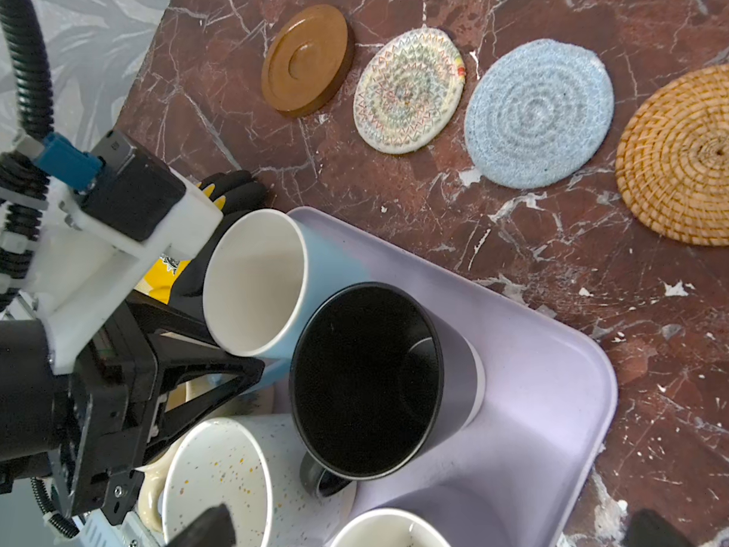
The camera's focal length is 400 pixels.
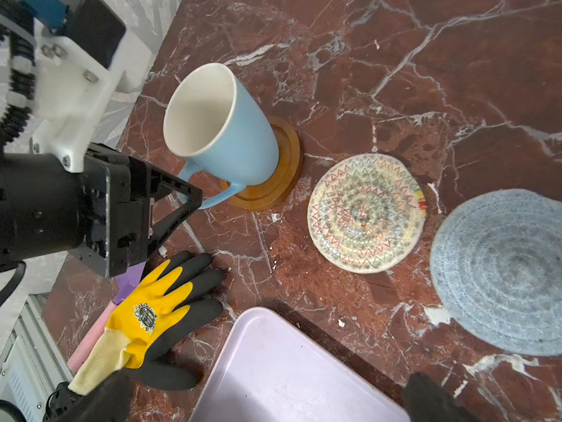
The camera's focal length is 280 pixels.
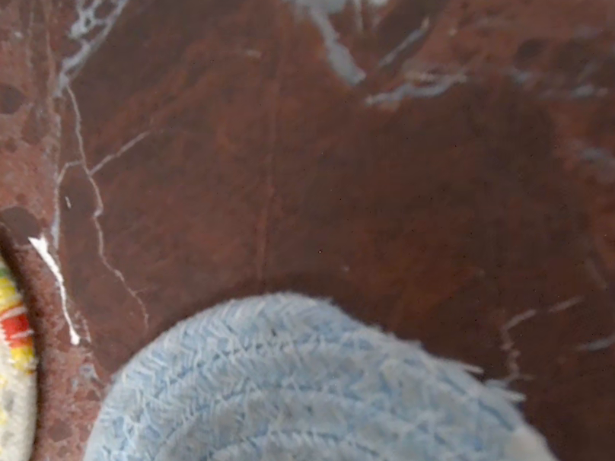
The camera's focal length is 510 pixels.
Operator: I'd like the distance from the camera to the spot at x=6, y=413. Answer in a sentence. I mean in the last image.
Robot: Its depth is about 0.109 m.
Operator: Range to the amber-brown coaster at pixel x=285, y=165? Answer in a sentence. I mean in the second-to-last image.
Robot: The camera is 0.312 m from the amber-brown coaster at pixel x=285, y=165.
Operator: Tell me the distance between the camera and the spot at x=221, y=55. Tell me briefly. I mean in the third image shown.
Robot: Depth: 0.106 m.
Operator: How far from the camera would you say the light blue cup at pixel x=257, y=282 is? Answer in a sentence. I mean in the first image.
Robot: I'd say 0.288 m.
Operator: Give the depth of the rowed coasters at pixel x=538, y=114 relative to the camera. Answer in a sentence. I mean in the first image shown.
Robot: The depth is 0.280 m.
